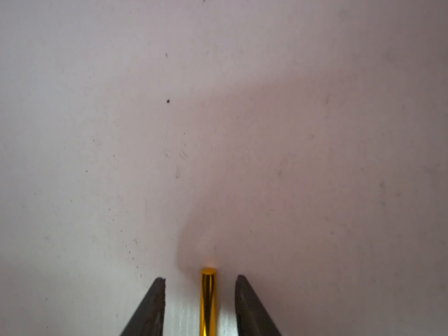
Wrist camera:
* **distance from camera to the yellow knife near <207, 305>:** 0.10 meters
